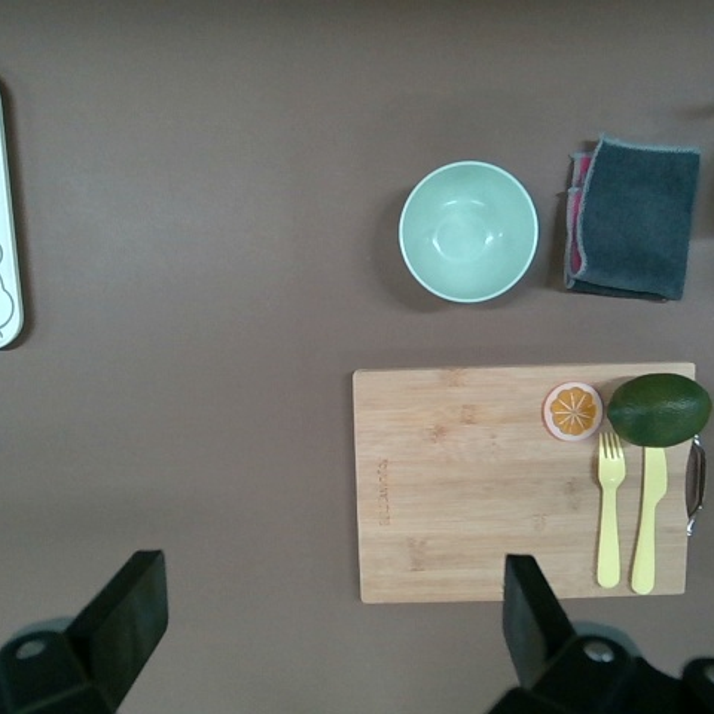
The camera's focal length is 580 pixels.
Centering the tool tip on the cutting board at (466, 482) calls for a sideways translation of 4.0 inches to the right.
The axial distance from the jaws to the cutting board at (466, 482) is 15.4 inches.
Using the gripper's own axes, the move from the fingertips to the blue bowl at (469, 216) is 3.9 inches to the right, 5.8 inches up and 15.3 inches forward.
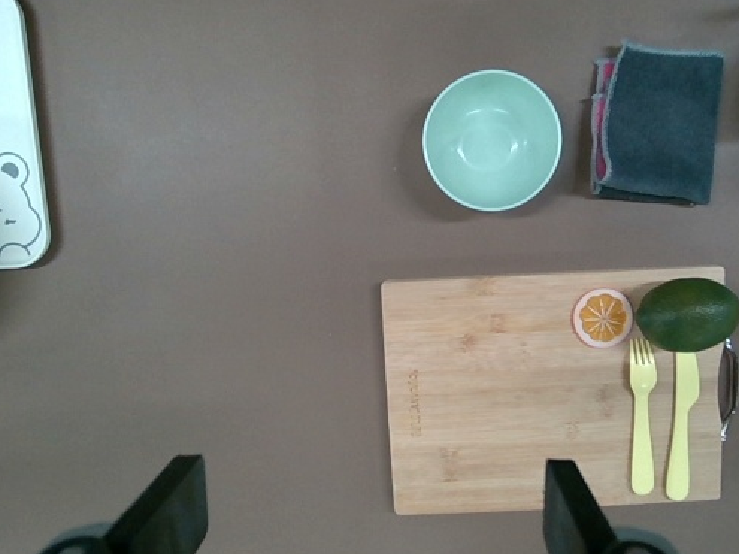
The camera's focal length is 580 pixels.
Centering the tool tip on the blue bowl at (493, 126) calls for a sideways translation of 3.3 inches to the right.
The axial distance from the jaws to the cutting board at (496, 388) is 15.4 inches.
